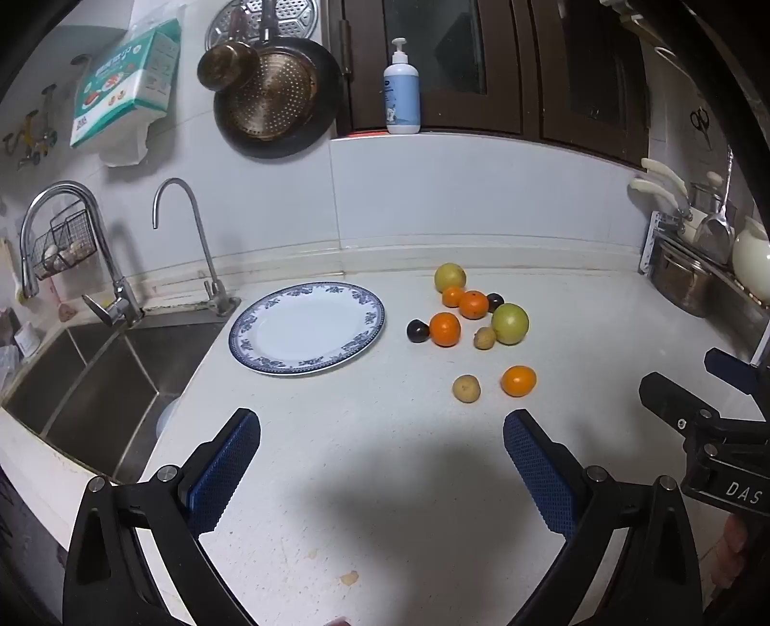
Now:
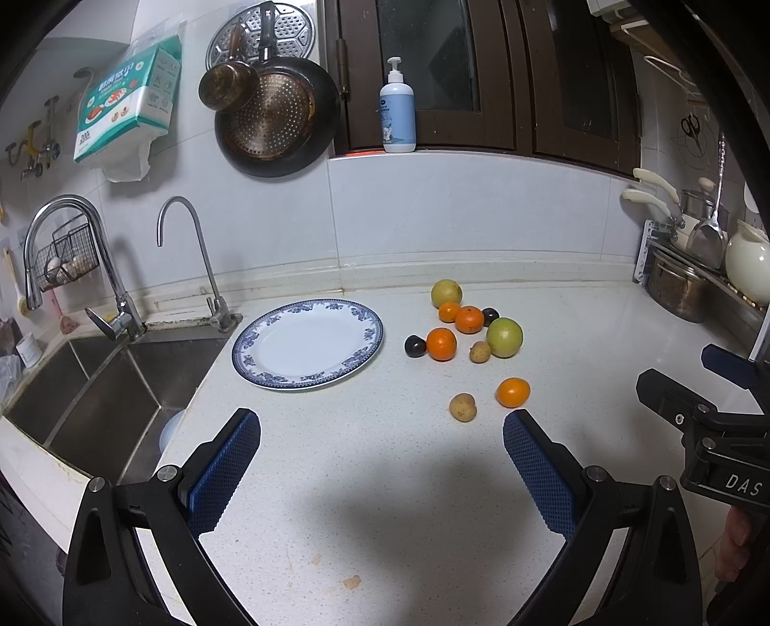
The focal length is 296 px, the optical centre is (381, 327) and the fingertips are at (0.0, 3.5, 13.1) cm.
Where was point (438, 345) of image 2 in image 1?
[442, 330]
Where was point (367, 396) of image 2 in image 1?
[367, 382]
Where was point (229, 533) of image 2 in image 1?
[223, 525]
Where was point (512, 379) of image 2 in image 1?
[518, 367]
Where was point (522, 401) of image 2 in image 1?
[528, 390]
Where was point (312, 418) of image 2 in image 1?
[309, 405]
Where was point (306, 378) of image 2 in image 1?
[304, 363]
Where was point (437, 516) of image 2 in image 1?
[438, 510]
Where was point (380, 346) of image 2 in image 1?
[381, 330]
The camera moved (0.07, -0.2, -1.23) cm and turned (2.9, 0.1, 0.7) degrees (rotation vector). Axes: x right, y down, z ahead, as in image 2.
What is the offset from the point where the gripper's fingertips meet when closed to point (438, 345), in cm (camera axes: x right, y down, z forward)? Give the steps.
In image 1: (442, 330)
Lens distortion: small
Without the rotation = (442, 330) rotated by (-2.9, -0.1, -0.7) degrees = (442, 344)
Shift in x = 442 − 438 = 4 px, too small to triangulate
Depth ≈ 34.5 cm
Right of the camera = (x − centre x) × depth ÷ focal length = (438 − 381) × 34.5 ÷ 296 = 6.6 cm
Down from the camera = (y − centre y) × depth ÷ focal length = (345 − 327) × 34.5 ÷ 296 = 2.1 cm
Offset = (right, down, depth) − fingertips = (6.6, 2.1, 34.5) − (0.0, 3.5, 13.1) = (6.6, -1.4, 21.4) cm
Between the fingers? no
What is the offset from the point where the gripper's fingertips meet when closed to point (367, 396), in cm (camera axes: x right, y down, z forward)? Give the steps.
In image 1: (367, 382)
Lens distortion: small
Without the rotation = (367, 382) rotated by (-2.9, -0.1, -0.7) degrees = (367, 398)
Shift in y = 398 − 396 = 2 px, too small to triangulate
Depth ≈ 31.8 cm
Right of the camera ≈ -1.5 cm
Down from the camera ≈ 7.6 cm
Offset = (right, down, depth) − fingertips = (-1.5, 7.6, 31.8) − (0.0, 3.5, 13.1) = (-1.5, 4.1, 18.7) cm
Between the fingers? no
